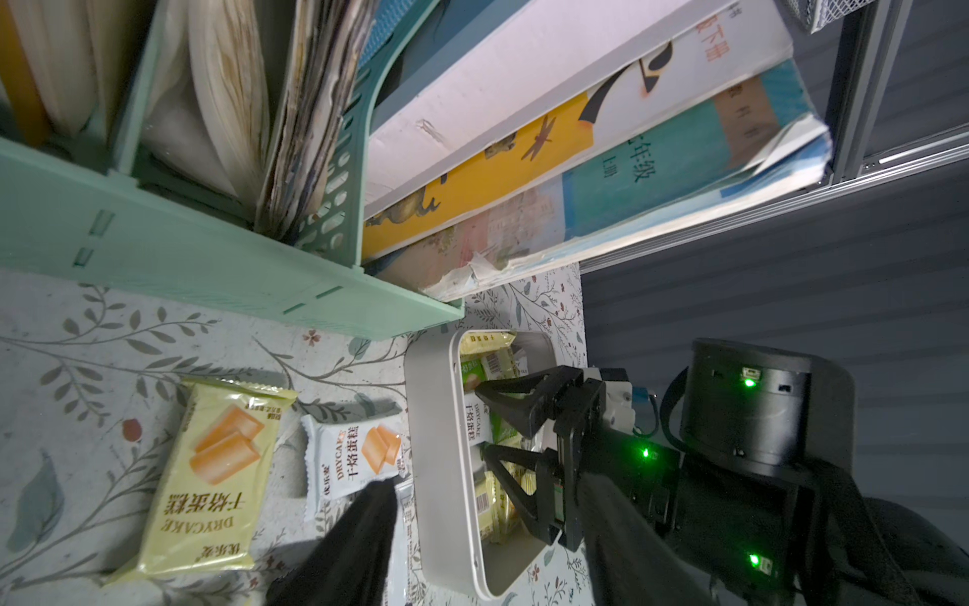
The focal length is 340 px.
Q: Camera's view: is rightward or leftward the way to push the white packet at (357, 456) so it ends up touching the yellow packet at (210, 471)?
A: leftward
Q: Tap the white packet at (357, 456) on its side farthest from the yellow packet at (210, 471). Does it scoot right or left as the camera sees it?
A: left
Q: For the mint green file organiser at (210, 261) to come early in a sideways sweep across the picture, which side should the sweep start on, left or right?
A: left
